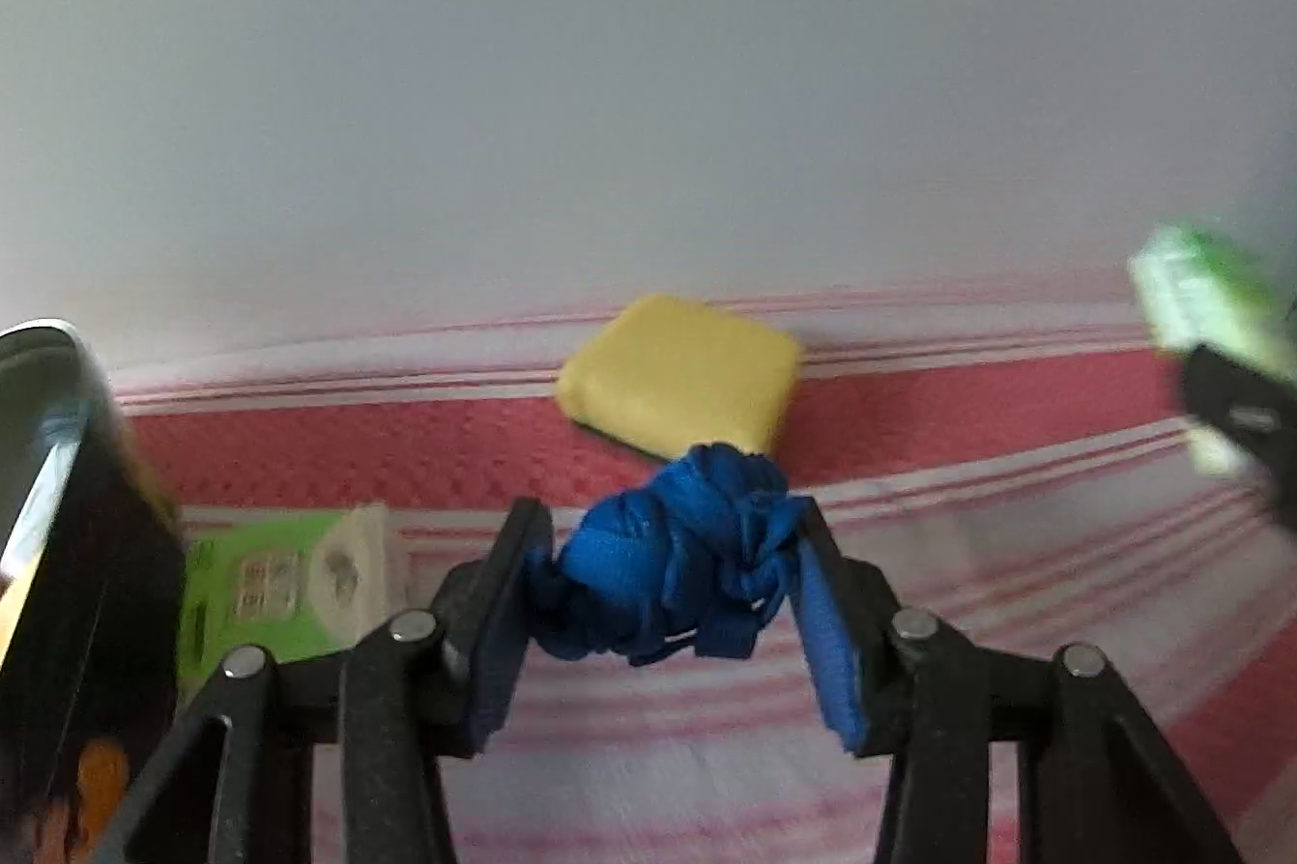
Q1. From the red-and-white striped cover at (1018,629), how far is the yellow sponge at (680,385)?
A1. 132 mm

Q2. Jaw opening for the yellow sponge at (680,385)?
A2. 71 mm

Q3. The red-and-white striped cover at (1018,629) or the crumpled blue cloth at (670,561): which one is nearer the camera?
A3. the crumpled blue cloth

